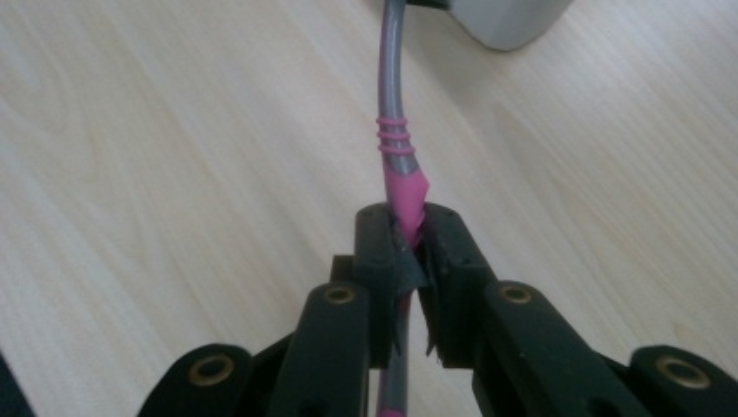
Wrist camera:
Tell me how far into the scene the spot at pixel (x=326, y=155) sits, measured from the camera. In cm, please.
19.4
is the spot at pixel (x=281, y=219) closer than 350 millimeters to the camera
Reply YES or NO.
YES
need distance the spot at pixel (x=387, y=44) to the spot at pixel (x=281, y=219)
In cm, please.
10.4
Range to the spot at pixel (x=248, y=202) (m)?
0.184
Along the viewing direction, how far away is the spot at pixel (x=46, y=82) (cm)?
18.5
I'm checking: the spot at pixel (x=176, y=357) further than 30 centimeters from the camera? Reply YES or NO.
NO
